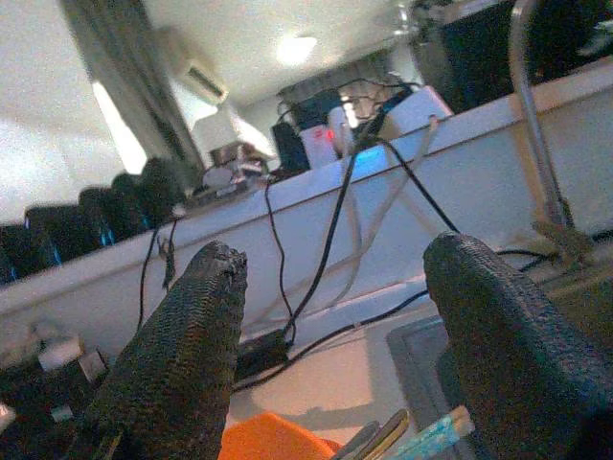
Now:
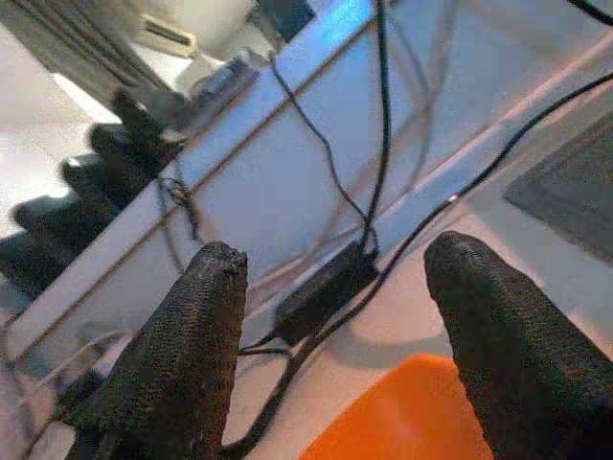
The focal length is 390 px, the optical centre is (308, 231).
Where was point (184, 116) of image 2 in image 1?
[193, 201]
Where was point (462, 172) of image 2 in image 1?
[371, 307]
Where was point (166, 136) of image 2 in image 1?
[174, 210]
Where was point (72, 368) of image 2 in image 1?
[13, 353]
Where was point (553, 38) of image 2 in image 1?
hidden
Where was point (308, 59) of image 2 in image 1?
[291, 195]
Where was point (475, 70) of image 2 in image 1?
[398, 243]
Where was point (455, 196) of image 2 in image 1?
[359, 324]
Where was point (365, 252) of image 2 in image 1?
[283, 341]
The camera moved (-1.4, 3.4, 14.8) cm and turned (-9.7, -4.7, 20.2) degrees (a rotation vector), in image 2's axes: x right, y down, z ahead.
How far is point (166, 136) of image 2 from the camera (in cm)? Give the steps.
In image 1: (174, 210)
Lens distortion: small
Corrected for the turn = (174, 210) rotated by (9.7, 4.7, -20.2) degrees = (196, 187)
Disparity in y = 187 - 136 = 51 px
Pixels from centre = 187 - 231 = -44 px
Depth = (focal length * move down - pixels from centre * move ahead) / disparity = (390 * 3.4 - (-44) * 14.8) / 51 = (1326 - (-651.2)) / 51 = 1977.2 / 51 = 38.8 cm
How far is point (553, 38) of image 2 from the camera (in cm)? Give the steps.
In image 1: hidden, so can't triangulate
Estimated depth ≈ 37.2 cm
